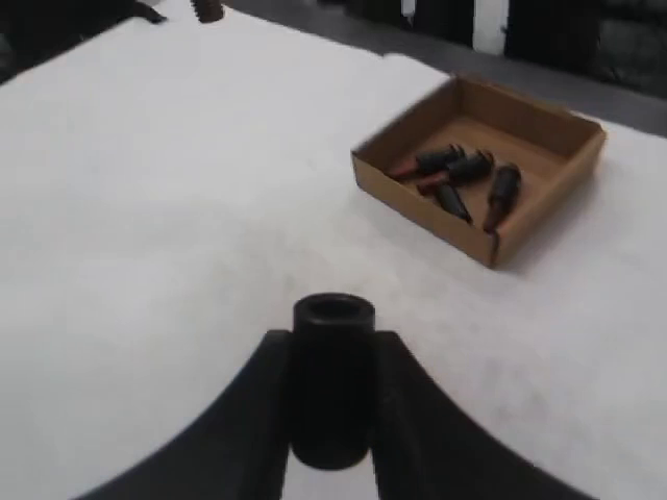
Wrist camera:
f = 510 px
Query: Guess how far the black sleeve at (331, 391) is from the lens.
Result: roughly 10.5 cm
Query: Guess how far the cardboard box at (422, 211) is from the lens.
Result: roughly 41.6 cm
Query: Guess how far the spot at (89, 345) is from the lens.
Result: roughly 38.9 cm
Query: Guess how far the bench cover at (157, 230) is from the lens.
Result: roughly 46.4 cm
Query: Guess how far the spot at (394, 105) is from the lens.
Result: roughly 55.0 cm
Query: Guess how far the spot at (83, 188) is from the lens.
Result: roughly 51.8 cm
